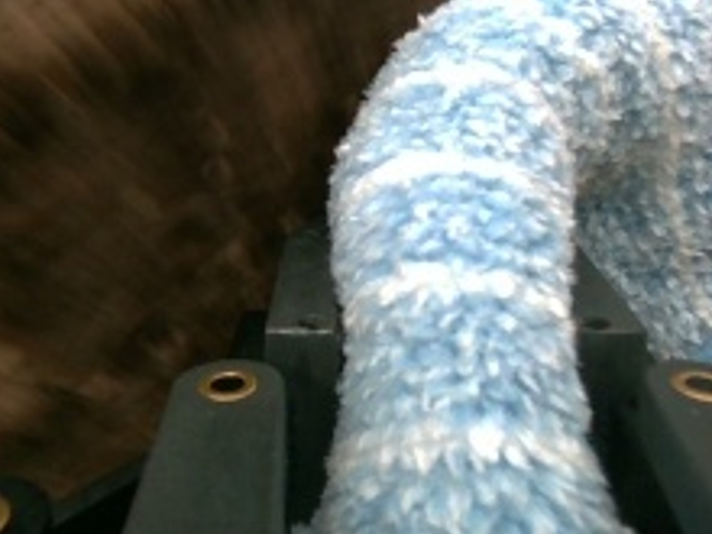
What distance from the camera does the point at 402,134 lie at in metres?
0.082

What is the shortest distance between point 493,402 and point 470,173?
26 mm

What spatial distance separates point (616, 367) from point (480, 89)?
3.5 cm

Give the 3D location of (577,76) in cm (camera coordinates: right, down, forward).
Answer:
(2.7, -2.4, 8.5)

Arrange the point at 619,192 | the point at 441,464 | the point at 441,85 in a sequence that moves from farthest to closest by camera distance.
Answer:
the point at 619,192
the point at 441,85
the point at 441,464

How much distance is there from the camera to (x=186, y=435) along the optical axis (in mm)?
66

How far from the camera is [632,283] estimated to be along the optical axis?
11.8cm

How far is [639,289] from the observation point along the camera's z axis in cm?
11.8

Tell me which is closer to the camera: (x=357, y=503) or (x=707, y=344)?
(x=357, y=503)

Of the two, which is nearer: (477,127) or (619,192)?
(477,127)

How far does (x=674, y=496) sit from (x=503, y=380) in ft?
0.058

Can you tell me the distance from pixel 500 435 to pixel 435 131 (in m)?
0.035

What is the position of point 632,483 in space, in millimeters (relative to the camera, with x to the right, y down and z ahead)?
(28, 22, 72)

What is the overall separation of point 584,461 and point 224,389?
36mm

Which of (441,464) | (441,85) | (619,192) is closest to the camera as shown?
(441,464)

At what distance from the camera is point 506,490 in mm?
61

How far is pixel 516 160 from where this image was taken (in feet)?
0.258

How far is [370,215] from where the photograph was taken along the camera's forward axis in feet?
0.260

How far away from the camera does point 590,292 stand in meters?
0.084

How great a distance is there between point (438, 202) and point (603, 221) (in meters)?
0.046

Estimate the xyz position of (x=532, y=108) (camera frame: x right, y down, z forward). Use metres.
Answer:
(0.021, -0.019, 0.082)

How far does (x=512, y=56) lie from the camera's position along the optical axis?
0.084 m

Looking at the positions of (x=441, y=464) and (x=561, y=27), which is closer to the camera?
(x=441, y=464)
